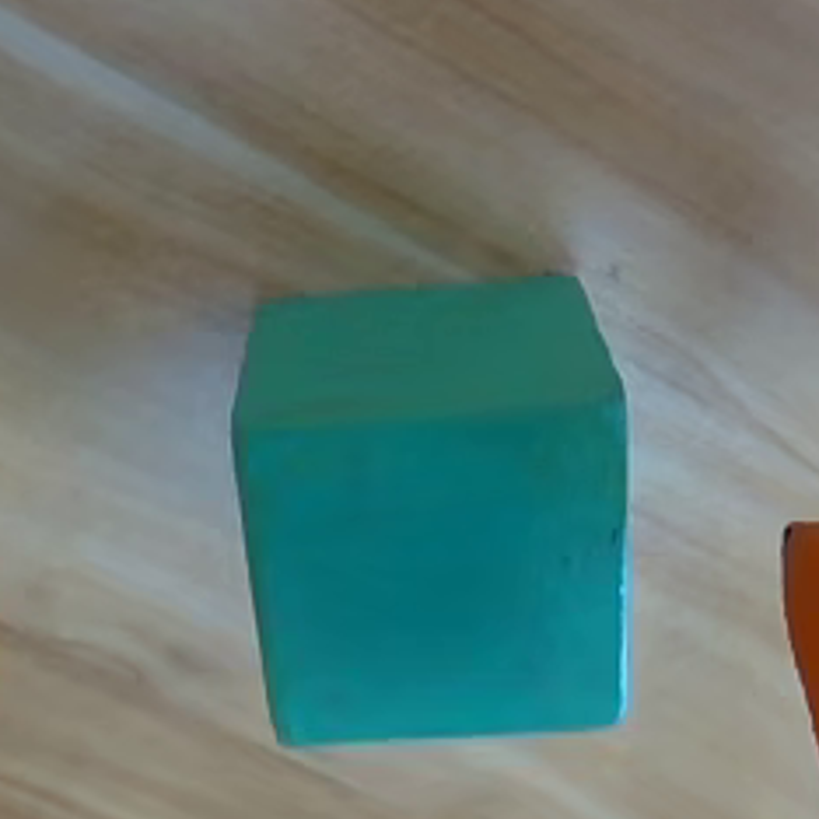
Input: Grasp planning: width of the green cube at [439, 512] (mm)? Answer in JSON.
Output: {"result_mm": 40}
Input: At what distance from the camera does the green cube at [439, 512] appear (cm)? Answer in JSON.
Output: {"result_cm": 14.3}
